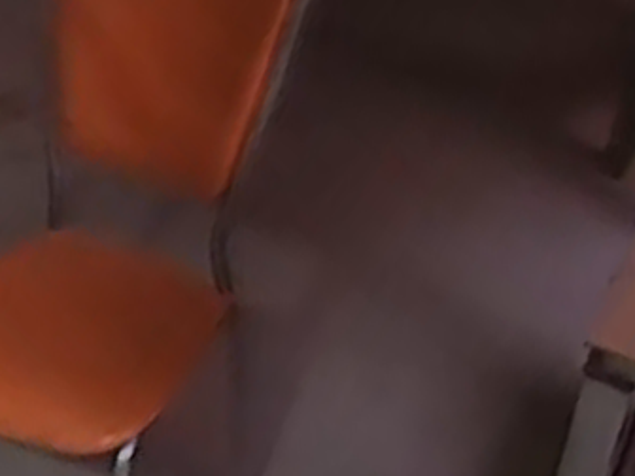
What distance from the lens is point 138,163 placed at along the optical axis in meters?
1.86

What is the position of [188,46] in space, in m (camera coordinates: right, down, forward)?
(-0.159, -0.234, 1.726)

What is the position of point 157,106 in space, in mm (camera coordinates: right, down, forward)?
(-204, -168, 1798)

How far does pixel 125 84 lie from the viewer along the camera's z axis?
5.892 feet

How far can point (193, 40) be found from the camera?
1.72 meters

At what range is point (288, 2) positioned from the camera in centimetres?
164.4

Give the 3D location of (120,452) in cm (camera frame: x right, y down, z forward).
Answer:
(-21.9, 23.8, 155.0)

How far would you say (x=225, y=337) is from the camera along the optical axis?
6.763ft

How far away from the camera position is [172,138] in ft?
5.98

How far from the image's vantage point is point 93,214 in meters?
1.93

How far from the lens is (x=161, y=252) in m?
1.95

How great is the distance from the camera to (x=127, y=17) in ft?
5.70
